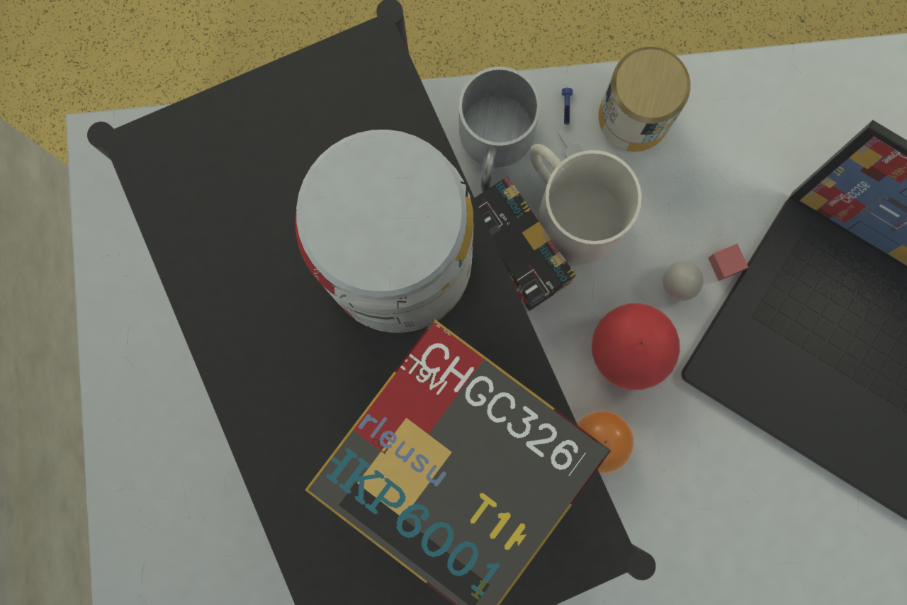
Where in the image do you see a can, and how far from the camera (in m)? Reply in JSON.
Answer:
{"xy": [643, 98], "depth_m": 1.041}

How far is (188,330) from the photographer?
0.58 m

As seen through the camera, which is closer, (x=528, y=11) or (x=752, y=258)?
(x=752, y=258)

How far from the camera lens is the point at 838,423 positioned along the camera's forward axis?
3.607 feet

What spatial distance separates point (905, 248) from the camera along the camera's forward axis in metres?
1.08

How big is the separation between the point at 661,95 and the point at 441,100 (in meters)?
0.24

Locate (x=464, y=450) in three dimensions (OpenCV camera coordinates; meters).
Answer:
(0.004, 0.048, 0.368)

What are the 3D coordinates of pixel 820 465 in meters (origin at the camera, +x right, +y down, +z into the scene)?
(0.359, 0.159, 1.096)

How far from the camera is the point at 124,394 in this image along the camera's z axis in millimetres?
1121

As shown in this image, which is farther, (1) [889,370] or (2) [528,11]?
(2) [528,11]

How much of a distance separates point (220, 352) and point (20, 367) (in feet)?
2.25

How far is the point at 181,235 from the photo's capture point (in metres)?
0.58

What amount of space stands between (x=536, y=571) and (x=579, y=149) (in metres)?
0.66

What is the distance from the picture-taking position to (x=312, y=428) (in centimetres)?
57.0

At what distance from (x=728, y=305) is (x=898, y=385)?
0.598ft

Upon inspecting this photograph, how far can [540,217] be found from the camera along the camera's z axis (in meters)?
1.10

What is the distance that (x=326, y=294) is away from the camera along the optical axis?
578 millimetres

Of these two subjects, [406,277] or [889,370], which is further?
[889,370]
